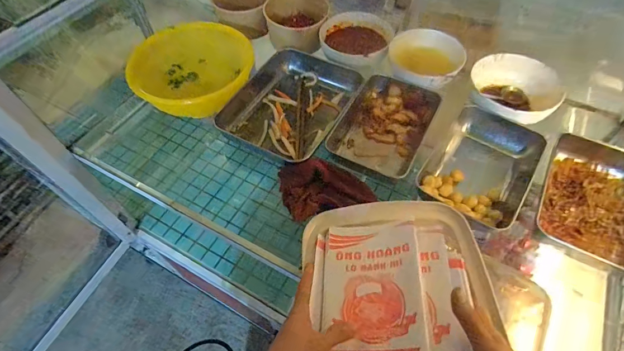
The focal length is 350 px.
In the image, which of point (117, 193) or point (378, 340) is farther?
point (117, 193)

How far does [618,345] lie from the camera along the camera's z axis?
44.2 cm

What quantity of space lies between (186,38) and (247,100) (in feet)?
0.694

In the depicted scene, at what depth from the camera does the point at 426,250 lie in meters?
0.441

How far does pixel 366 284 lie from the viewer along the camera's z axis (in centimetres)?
43.8

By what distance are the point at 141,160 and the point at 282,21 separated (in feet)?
1.788

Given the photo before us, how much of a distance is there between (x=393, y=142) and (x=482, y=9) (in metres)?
1.904

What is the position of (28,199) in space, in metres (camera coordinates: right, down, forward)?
(-1.171, 0.098, 1.432)

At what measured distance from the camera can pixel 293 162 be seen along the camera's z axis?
0.567 meters

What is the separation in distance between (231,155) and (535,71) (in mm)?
755

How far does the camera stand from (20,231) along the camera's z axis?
1.449 meters

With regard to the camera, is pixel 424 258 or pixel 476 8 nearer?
pixel 424 258

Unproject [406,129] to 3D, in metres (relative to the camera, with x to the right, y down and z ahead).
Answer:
(0.174, -0.085, 0.637)

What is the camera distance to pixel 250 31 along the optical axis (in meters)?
0.804

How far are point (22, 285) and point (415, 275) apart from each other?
1.778 m

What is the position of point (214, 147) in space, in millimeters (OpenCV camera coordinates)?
(-287, -83, 1018)

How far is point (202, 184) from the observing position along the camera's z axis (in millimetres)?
960

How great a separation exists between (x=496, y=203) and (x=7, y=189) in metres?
1.664

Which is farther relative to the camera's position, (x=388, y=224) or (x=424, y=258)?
(x=388, y=224)

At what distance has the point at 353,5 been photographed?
182.0cm

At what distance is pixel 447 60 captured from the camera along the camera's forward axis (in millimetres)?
670

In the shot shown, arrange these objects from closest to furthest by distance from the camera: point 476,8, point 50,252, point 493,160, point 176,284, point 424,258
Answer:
point 424,258 → point 493,160 → point 176,284 → point 50,252 → point 476,8

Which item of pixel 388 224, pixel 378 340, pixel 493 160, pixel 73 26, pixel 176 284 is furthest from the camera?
pixel 73 26
